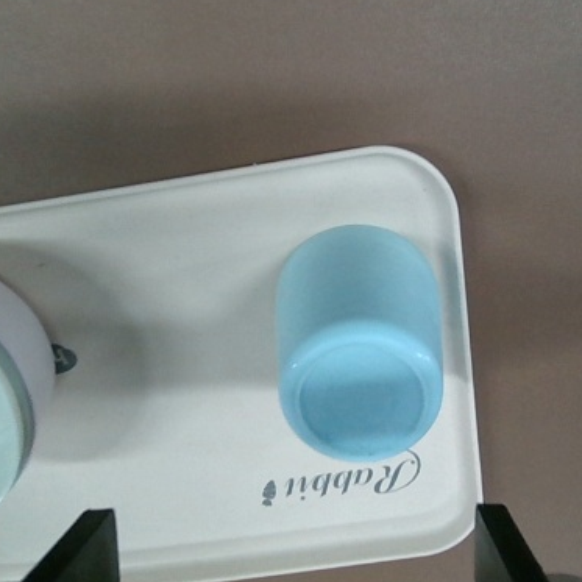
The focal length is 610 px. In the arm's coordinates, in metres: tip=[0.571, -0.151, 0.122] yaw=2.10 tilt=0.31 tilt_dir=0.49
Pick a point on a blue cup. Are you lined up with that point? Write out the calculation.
Blue cup: at (354, 358)
Spot straight below the gripper: (307, 426)
Error right in the picture ≈ 0.017 m
Error up in the picture ≈ 0.025 m
Picture right, in the arm's axes = (cos(yaw), sin(yaw)) = (cos(2.10), sin(2.10)) = (-0.505, 0.863)
Picture up, in the arm's axes = (-sin(yaw), cos(yaw)) = (-0.863, -0.505)
Move = error right × picture right + error up × picture up = 0.017 × (-0.505, 0.863) + 0.025 × (-0.863, -0.505) = (-0.030, 0.002) m
Target = tip + move = (0.571, -0.151) + (-0.030, 0.002) = (0.541, -0.149) m
Distance to move = √((-0.030)² + 0.002²) = 0.030 m
Lined up (within 0.02 m)? 0.030 ≥ 0.02, so no
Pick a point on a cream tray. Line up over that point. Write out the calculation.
Cream tray: at (191, 227)
Spot straight below the gripper: (307, 426)
Error right in the picture ≈ -0.055 m
Error up in the picture ≈ 0.043 m
Picture right, in the arm's axes = (cos(yaw), sin(yaw)) = (cos(2.10), sin(2.10)) = (-0.505, 0.863)
Picture up, in the arm's axes = (-sin(yaw), cos(yaw)) = (-0.863, -0.505)
Move = error right × picture right + error up × picture up = -0.055 × (-0.505, 0.863) + 0.043 × (-0.863, -0.505) = (-0.009, -0.069) m
Target = tip + move = (0.571, -0.151) + (-0.009, -0.069) = (0.562, -0.220) m
Distance to move = √((-0.009)² + (-0.069)²) = 0.070 m
Lined up already (within 0.02 m)? 0.070 ≥ 0.02, so no
